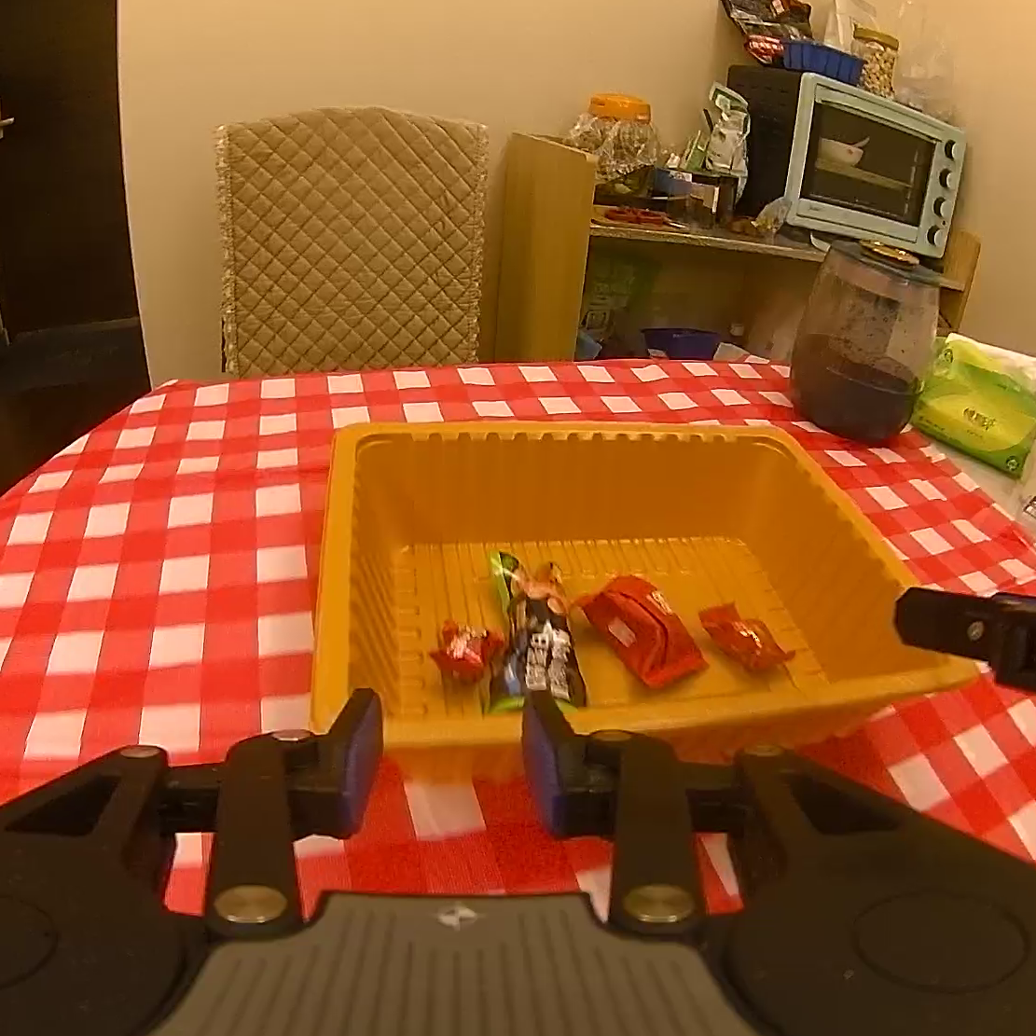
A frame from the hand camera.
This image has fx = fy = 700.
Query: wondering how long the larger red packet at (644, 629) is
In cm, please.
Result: 5.8
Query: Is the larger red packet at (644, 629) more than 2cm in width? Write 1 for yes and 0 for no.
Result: 1
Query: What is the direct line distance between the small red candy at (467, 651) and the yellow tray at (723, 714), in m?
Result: 0.120
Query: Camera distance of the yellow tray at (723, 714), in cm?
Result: 22.1
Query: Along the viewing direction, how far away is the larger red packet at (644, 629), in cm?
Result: 31.5
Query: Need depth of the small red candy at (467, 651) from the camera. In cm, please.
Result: 30.4
